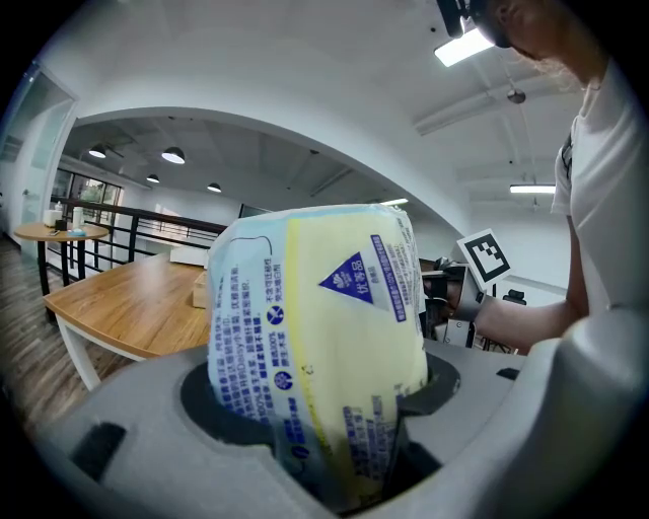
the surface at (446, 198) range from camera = 2.50m
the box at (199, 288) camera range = 0.37m
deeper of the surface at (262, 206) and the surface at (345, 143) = the surface at (262, 206)
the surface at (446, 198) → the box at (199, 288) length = 3.78m
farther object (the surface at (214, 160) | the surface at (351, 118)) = the surface at (214, 160)
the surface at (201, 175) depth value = 4.78m
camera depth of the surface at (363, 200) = 5.95m
